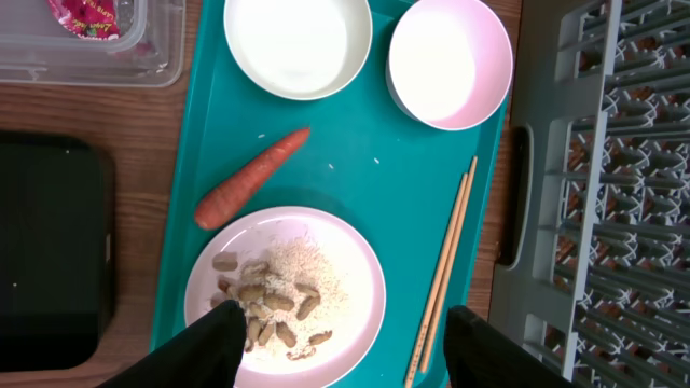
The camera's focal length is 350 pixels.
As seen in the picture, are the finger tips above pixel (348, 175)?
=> no
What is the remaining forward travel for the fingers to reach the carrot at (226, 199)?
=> approx. 0.196 m
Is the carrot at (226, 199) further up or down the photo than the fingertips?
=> up
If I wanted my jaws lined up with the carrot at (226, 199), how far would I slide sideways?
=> left: 0.102 m
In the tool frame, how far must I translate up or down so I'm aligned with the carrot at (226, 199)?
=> down: 0.064 m
